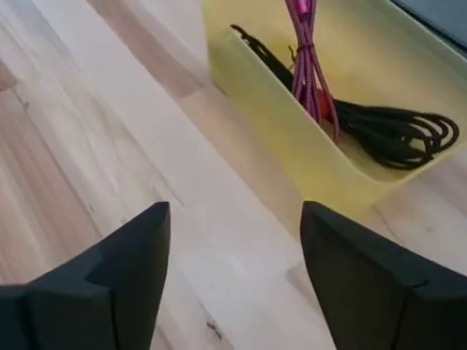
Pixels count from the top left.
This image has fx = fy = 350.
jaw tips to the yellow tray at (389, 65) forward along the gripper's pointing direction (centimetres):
19.2
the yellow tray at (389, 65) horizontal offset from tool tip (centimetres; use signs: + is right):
13.6
